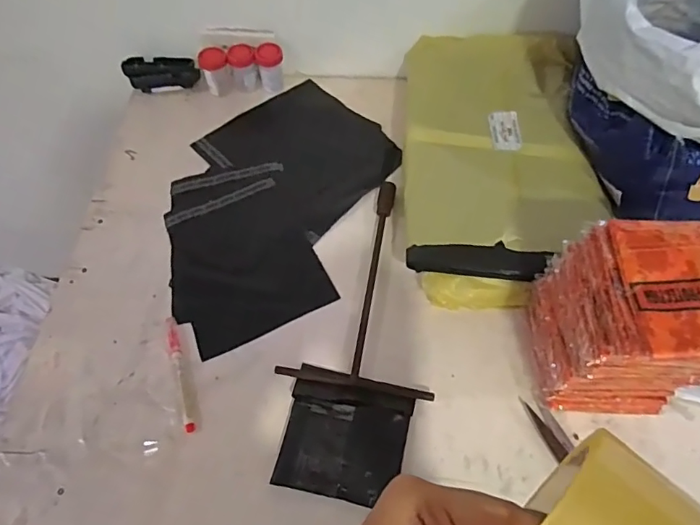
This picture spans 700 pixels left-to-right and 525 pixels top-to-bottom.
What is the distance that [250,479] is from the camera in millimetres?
513

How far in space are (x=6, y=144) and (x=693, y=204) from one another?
1642mm

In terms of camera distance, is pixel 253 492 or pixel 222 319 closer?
pixel 253 492

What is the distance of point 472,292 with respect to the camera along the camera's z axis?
2.048ft

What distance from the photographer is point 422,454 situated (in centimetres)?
52.8

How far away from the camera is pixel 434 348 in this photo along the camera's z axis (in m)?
0.598

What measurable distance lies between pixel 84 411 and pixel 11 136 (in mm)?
1209

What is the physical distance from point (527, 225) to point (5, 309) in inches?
59.11

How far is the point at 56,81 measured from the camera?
1430mm

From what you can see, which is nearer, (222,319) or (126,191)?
(222,319)

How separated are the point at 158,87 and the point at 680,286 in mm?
769

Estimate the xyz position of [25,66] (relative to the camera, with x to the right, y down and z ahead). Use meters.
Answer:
(-0.874, -0.527, 1.327)

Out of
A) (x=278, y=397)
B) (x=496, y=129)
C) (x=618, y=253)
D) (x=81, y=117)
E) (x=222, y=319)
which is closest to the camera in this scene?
(x=618, y=253)

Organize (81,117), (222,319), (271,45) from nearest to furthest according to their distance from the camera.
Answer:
1. (222,319)
2. (271,45)
3. (81,117)

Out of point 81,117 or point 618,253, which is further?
point 81,117

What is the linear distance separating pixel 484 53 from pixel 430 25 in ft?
0.346

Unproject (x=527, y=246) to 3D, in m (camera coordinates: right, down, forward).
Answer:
(0.214, -0.019, 0.594)

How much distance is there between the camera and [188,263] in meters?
0.661

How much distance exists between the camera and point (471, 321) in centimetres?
62.0

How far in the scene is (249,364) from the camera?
583mm

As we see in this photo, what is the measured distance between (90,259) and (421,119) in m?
0.494

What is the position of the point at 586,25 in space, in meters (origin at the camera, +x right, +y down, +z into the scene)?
(0.275, -0.275, 0.571)

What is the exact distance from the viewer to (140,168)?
742mm
